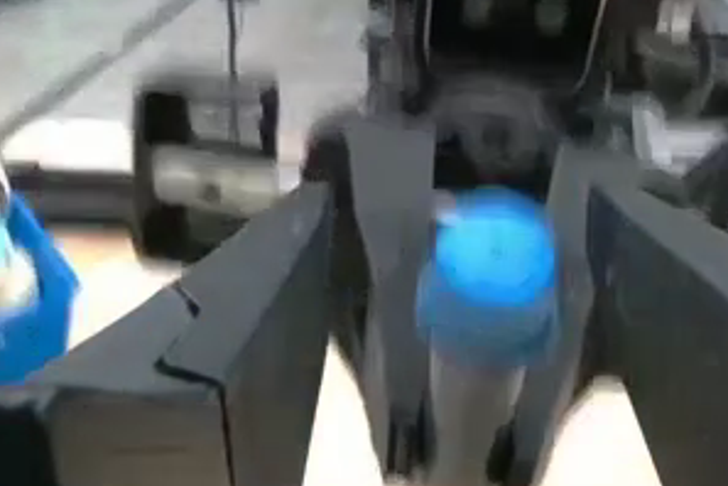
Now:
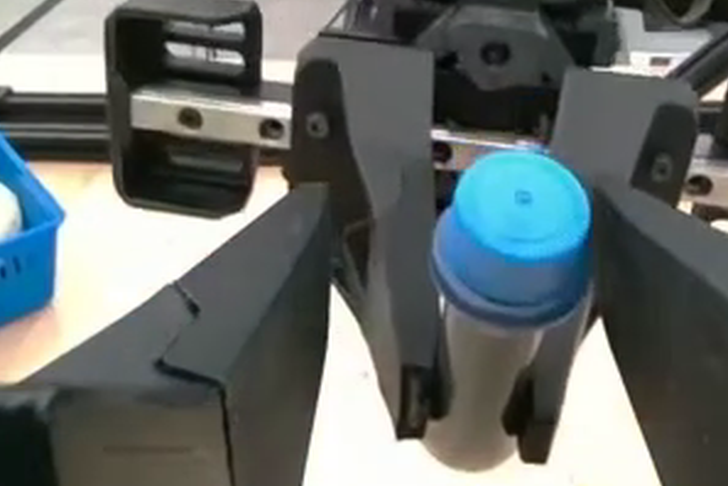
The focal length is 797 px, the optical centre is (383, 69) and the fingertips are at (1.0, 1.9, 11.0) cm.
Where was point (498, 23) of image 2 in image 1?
[500, 110]
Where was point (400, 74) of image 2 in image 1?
[404, 149]
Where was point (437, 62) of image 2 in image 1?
[440, 142]
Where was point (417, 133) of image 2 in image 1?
[418, 209]
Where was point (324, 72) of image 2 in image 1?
[339, 152]
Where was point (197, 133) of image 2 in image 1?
[215, 208]
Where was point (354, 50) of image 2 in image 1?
[362, 125]
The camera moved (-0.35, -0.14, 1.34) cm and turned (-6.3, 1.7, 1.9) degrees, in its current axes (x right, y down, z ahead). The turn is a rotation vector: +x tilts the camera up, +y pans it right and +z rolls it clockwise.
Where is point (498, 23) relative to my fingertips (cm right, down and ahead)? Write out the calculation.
Match in image 1: (500, 110)
Lens distortion: small
Corrected for the turn = (500, 110) rotated by (6.3, -1.7, -1.9) degrees = (476, 19)
Parallax in x = 476 - 498 = -22 px
Pixels from centre = 476 - 383 = 93 px
Depth = (focal length · move right - pixels from centre · move ahead) / parallax = (797 · (-0.35) - 93 · 1.34) / (-22) = (-278.95 - 124.62) / (-22) = -403.57 / (-22) = 18.3 cm
Right of the camera = (x - centre x) · depth / focal length = (498 - 383) · 18.3 / 797 = 2.6 cm
Down from the camera = (y - centre y) · depth / focal length = (23 - 69) · 18.3 / 797 = -1.1 cm
Offset = (right, down, depth) - fingertips = (2.6, -1.1, 18.3) - (1.0, 1.9, 11.0) = (1.6, -3.0, 7.3) cm
Would the fingertips close on that exact spot? no
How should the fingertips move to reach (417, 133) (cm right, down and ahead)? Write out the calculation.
Match in image 1: (418, 209)
Lens distortion: small
Corrected for the turn = (418, 209) rotated by (6.3, -1.7, -1.9) degrees = (397, 119)
Parallax in x = 397 - 417 = -20 px
Pixels from centre = 397 - 383 = 14 px
Depth = (focal length · move right - pixels from centre · move ahead) / parallax = (797 · (-0.35) - 14 · 1.34) / (-20) = (-278.95 - 18.76) / (-20) = -297.71 / (-20) = 14.9 cm
Right of the camera = (x - centre x) · depth / focal length = (417 - 383) · 14.9 / 797 = 0.6 cm
Down from the camera = (y - centre y) · depth / focal length = (133 - 69) · 14.9 / 797 = 1.2 cm
Offset = (right, down, depth) - fingertips = (0.6, 1.2, 14.9) - (1.0, 1.9, 11.0) = (-0.4, -0.7, 3.9) cm
Would the fingertips close on that exact spot? no
